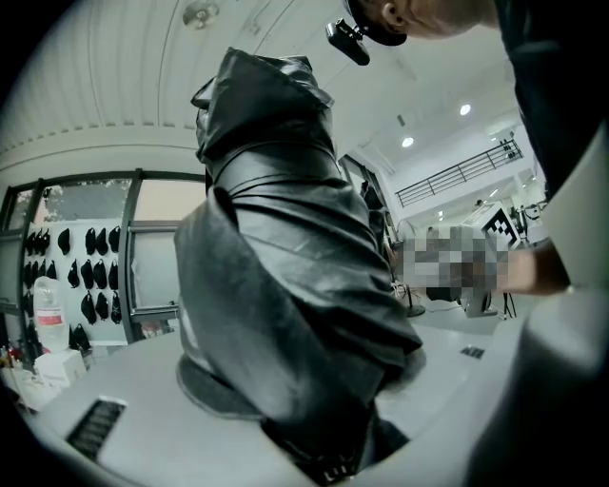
What's nearer the camera in this picture, pixel [173, 277] or pixel [414, 203]?
=> pixel [173, 277]
What is the depth value of pixel [195, 162], in cm? No need to be exact.
=> 128 cm
Would you say pixel [363, 170] or pixel [352, 182] is farther from the camera?
=> pixel [363, 170]
Find the distance between pixel [423, 159] and the camera. Answer in cm. No need to be exact.
=> 455 cm
Tell me the distance from the camera to pixel [402, 187]. Answer in cm. No need to be exact.
=> 543 cm
